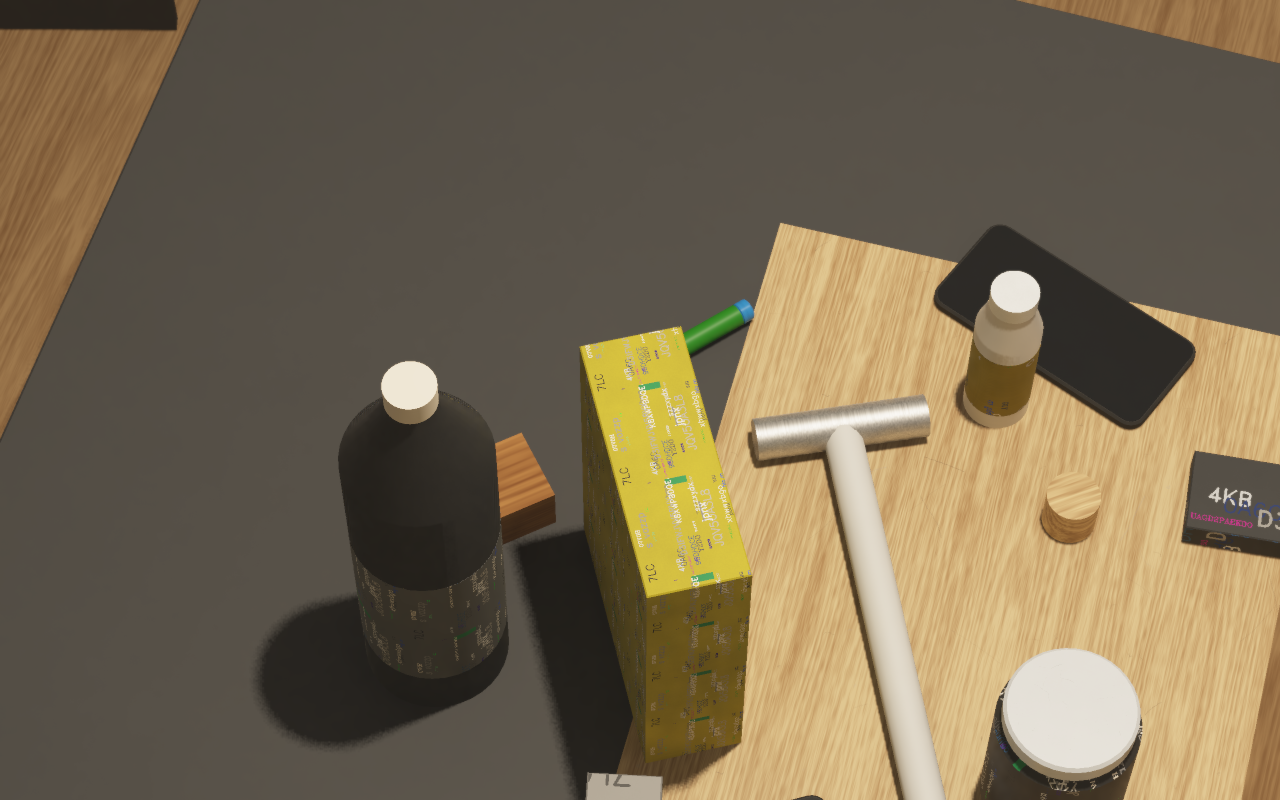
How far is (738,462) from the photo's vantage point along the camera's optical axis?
2.177 metres

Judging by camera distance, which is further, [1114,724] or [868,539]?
[868,539]

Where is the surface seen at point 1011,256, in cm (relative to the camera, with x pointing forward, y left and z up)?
(224.6, -24.2, 9.4)

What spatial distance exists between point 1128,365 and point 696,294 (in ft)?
0.926

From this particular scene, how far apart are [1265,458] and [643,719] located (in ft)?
1.468

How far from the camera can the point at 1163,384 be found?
2.197 m

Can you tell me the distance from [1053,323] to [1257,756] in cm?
85.4

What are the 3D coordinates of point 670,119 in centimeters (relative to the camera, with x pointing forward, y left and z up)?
(231.2, -2.0, 18.8)

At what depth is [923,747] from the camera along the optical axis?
2.051 meters

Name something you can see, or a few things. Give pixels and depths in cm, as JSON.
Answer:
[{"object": "hammer", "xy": [870, 557], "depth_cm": 211.5}, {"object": "box", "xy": [664, 543], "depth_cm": 189.8}]

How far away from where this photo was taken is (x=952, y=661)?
6.914 ft

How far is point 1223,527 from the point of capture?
6.994 ft

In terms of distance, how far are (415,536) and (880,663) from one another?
33.6cm

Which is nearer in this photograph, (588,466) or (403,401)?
(403,401)

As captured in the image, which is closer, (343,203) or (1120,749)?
(1120,749)

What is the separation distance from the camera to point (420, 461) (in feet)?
6.135

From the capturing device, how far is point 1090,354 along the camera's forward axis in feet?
7.245

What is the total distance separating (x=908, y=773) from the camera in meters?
2.045
